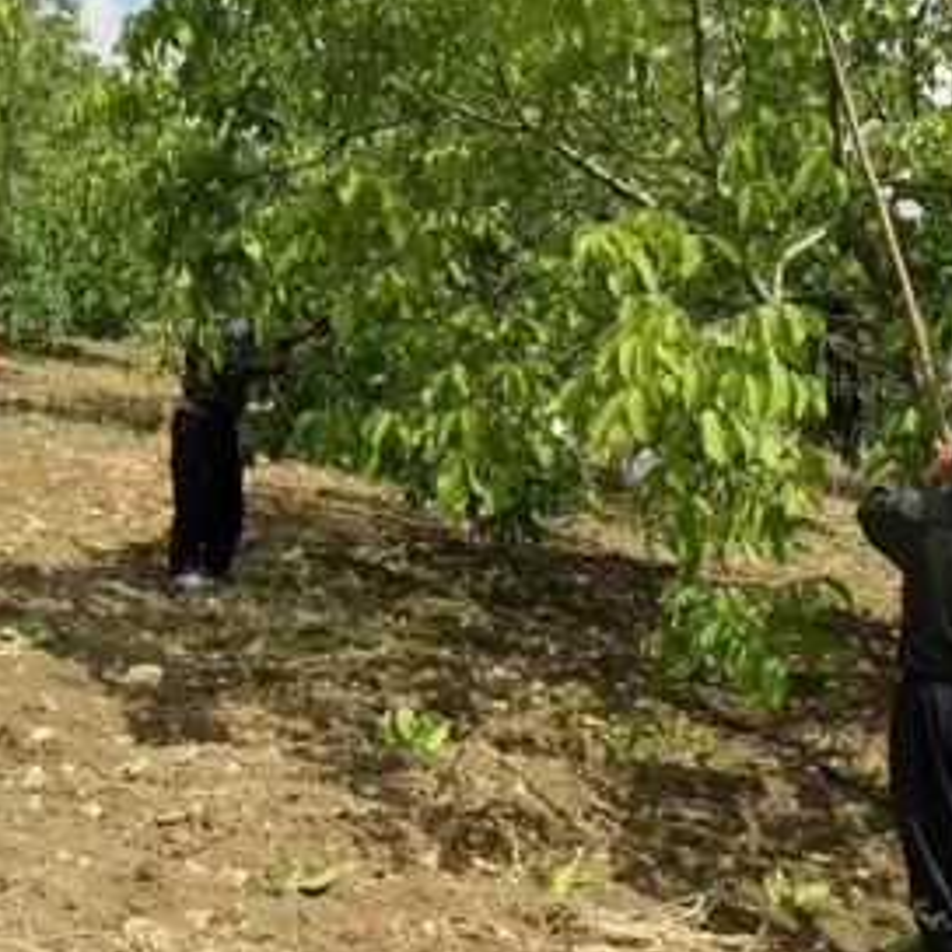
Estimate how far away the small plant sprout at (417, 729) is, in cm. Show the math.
Endpoints: (377, 715), (448, 745)
Physical size ≈ 26.5 cm
Size in the image = √((448 - 377)² + (745 - 715)²) = 77 px
Focal length ≈ 1750 px
Depth = focal length · physical size / size in the image = 1750 · 26.5 / 77 = 602.3 cm
